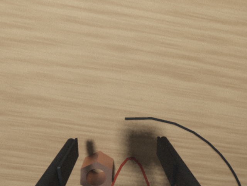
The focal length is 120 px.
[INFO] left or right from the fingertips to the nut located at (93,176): left
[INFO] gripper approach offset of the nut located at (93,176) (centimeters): 3.6
